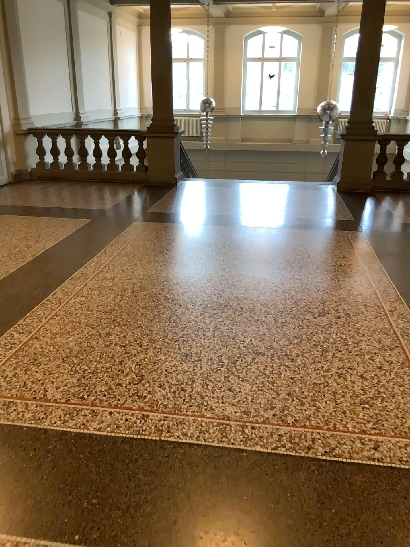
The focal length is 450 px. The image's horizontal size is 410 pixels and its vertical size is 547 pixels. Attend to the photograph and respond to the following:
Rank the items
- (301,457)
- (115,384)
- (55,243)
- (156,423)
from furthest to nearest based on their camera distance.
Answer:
(55,243)
(115,384)
(156,423)
(301,457)

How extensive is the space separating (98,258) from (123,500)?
9.30 feet

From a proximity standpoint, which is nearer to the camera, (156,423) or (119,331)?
(156,423)

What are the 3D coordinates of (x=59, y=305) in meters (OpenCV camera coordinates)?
(-1.08, 0.28, 3.39)

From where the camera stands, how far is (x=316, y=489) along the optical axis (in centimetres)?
182

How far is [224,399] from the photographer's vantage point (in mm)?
2350

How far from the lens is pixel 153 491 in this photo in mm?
1792

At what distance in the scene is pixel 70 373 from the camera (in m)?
2.55

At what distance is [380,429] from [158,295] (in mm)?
1945

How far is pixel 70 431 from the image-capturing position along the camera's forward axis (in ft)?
6.93

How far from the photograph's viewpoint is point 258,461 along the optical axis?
1950mm

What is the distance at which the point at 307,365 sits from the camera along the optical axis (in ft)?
8.70

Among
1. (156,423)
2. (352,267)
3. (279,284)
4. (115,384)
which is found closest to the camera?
(156,423)

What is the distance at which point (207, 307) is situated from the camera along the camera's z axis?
3.38 metres

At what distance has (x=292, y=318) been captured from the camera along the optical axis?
3227 mm

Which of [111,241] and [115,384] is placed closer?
[115,384]

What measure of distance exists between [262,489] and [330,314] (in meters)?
1.72

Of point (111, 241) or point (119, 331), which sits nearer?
point (119, 331)

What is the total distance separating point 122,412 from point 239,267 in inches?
86.5

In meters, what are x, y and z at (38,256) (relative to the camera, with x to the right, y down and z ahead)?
(-1.60, -0.11, 4.40)

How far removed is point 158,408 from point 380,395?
116 centimetres

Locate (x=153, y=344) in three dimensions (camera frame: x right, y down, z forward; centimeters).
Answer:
(-32, 48, 287)

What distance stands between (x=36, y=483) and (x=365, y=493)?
132 cm
